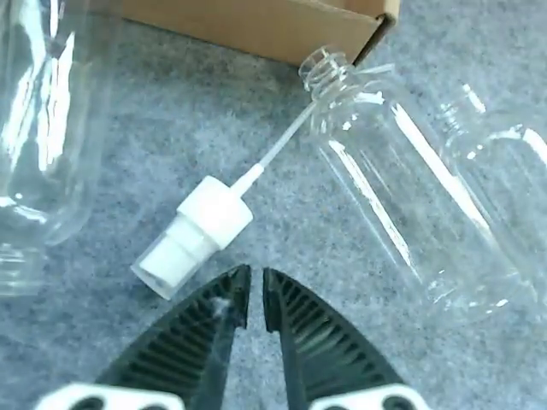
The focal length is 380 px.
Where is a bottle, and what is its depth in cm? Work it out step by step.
Position in the image: (371, 134)
Edge pixels: (316, 52), (490, 314)
Apparent size = sqrt((490 - 316)^2 + (314 - 52)^2) = 315 px
Physical size: about 12.9 cm
Depth = focal length * physical size / apparent size = 380 * 12.9 / 315 = 15.6 cm
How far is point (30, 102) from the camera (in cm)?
13.6
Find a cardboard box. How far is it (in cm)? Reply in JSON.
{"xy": [284, 30], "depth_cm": 14.6}
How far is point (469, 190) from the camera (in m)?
0.17
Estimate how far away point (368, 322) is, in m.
0.15
